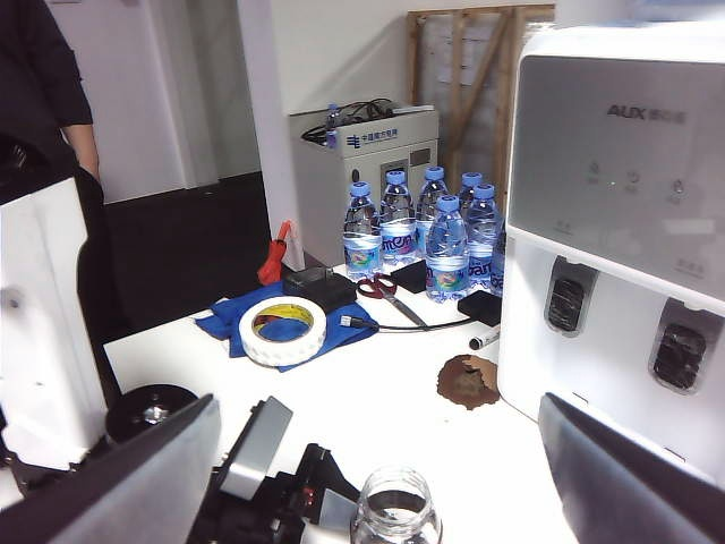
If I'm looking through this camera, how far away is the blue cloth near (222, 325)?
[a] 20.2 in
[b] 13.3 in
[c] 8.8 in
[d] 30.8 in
[d] 30.8 in

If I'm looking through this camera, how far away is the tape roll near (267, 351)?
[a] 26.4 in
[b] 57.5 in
[a] 26.4 in

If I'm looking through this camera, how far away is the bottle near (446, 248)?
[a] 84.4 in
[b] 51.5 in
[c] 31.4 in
[c] 31.4 in

